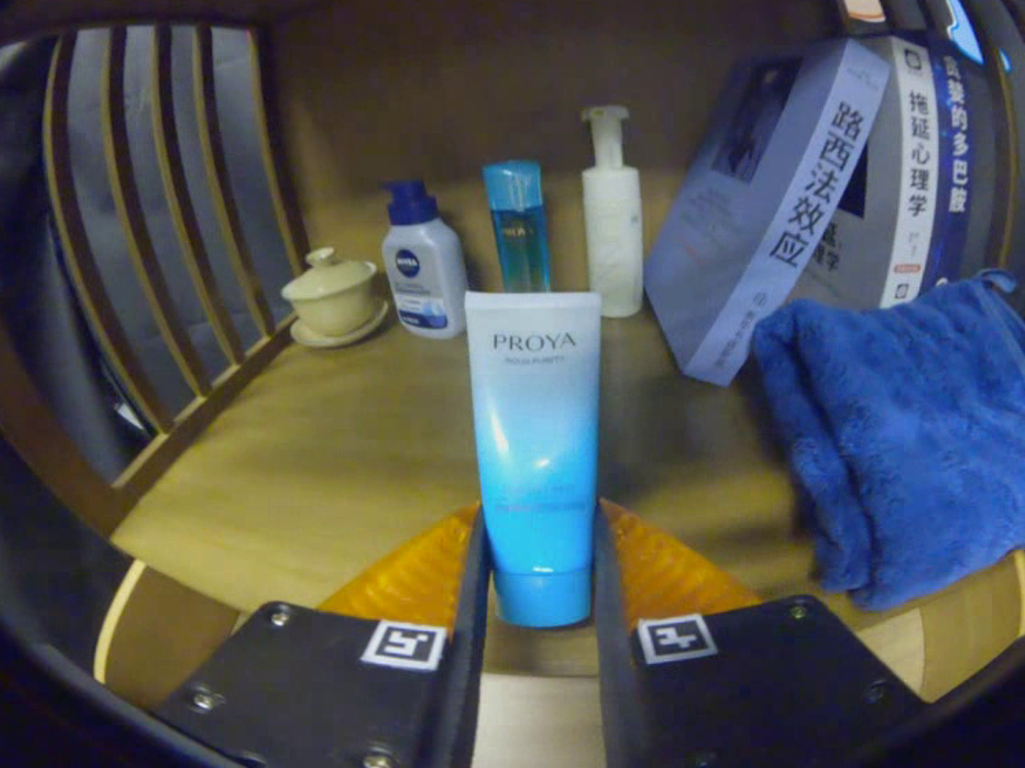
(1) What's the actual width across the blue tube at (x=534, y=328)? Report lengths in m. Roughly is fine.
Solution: 0.03 m
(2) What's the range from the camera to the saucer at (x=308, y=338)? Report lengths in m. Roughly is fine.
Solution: 0.35 m.
